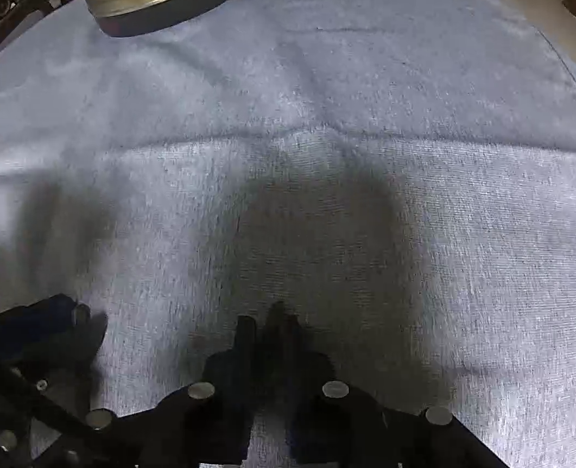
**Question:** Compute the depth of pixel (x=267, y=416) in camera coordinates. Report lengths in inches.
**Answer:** 4.4 in

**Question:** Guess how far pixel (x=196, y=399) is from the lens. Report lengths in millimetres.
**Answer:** 76 mm

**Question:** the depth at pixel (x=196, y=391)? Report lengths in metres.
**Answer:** 0.080 m

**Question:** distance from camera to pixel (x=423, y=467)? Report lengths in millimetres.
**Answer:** 61 mm

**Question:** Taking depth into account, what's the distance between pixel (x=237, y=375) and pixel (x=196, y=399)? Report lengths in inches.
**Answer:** 0.6 in

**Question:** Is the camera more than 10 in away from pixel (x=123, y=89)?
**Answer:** no

